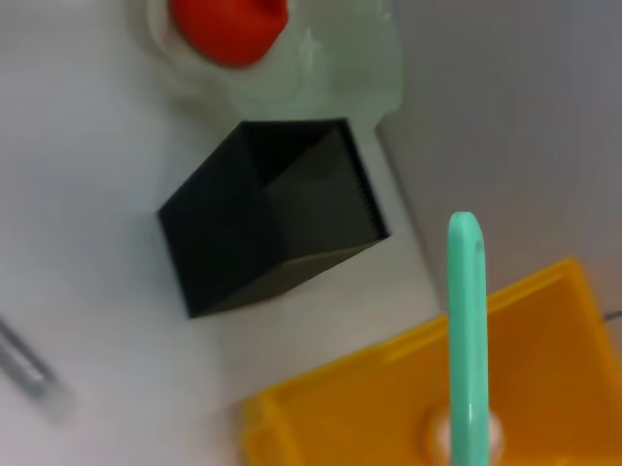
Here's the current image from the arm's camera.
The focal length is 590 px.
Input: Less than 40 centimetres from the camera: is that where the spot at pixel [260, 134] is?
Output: yes
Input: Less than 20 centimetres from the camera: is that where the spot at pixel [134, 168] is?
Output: no
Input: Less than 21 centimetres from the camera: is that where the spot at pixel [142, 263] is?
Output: no
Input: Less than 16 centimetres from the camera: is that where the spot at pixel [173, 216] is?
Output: no
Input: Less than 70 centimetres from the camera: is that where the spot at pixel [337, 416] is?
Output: yes
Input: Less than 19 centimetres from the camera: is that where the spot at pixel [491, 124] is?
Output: no
